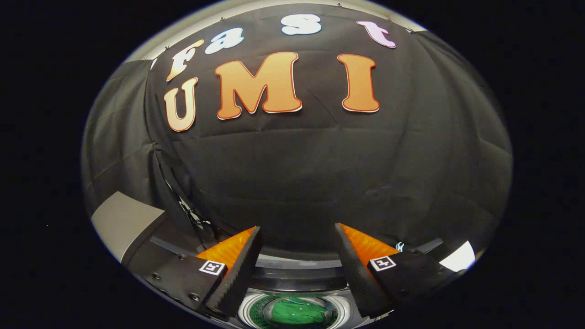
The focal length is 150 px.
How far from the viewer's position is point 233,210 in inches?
32.92

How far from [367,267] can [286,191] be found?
623 mm

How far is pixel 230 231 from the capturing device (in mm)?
1033

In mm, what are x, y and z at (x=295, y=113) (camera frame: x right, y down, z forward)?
(-5, -250, 532)

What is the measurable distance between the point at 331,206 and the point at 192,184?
93.9 centimetres

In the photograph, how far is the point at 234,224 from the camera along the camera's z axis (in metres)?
0.917

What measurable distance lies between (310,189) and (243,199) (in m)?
0.375

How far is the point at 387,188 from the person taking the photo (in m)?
0.632

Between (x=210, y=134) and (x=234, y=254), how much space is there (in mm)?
708

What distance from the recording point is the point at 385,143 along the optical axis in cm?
54.7

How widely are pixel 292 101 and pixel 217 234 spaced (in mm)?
1448

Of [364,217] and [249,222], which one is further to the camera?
[249,222]

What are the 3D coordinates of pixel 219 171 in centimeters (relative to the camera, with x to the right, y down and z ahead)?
(-40.3, 0.2, 71.0)

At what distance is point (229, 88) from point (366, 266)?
0.734 metres

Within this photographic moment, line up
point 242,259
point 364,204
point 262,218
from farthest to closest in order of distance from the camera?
1. point 262,218
2. point 364,204
3. point 242,259

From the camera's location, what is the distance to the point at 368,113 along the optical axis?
508 millimetres

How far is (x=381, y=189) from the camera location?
637 mm

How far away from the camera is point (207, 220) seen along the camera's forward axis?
1.102 m

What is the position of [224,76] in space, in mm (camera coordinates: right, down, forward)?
(-323, -485, 487)

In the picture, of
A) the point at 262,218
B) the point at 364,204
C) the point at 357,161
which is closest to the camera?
the point at 357,161

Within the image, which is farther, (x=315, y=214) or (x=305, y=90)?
(x=315, y=214)

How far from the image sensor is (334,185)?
640 mm
